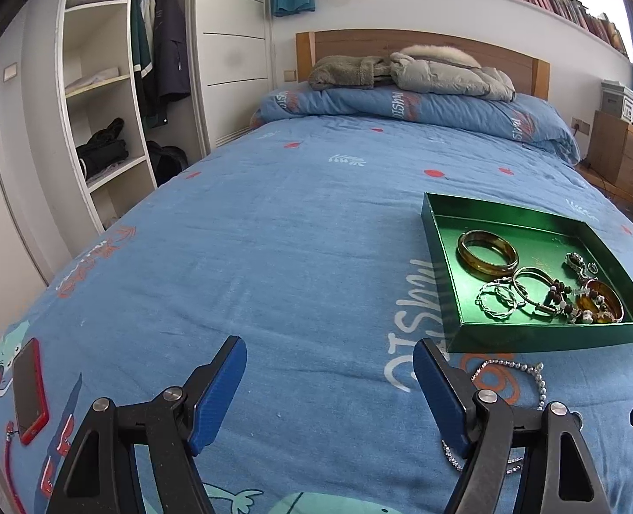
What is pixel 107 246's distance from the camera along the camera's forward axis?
14.84 inches

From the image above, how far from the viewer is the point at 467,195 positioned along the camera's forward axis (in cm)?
40.3

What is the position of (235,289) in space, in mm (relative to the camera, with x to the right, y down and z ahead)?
(-80, 32, 256)

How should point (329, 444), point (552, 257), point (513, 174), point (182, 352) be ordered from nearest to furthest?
point (329, 444), point (182, 352), point (552, 257), point (513, 174)

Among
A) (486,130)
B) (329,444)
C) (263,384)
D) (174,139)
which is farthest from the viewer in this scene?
(174,139)

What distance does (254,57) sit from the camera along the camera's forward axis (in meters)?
1.31

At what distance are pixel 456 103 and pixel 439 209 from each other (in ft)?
3.00

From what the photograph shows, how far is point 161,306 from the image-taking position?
246 millimetres

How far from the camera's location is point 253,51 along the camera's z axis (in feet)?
4.21

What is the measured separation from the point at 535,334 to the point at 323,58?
1420mm

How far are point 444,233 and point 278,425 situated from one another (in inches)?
10.93

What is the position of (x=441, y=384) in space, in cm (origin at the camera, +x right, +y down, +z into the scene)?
(4.3, 4.4, 7.9)

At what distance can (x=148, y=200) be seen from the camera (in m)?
0.55

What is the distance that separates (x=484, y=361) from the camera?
167mm

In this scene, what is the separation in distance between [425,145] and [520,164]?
30.0cm

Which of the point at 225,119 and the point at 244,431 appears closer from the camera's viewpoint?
the point at 244,431

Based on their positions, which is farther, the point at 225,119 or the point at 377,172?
the point at 225,119

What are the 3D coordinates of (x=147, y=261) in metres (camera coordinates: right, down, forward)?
(-0.230, 0.004, 0.315)

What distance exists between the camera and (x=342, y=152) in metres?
0.59

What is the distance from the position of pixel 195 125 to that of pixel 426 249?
130.5cm

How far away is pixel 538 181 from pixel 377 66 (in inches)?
33.76

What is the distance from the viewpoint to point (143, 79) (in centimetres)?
78.2

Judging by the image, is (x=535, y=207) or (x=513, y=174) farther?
(x=513, y=174)
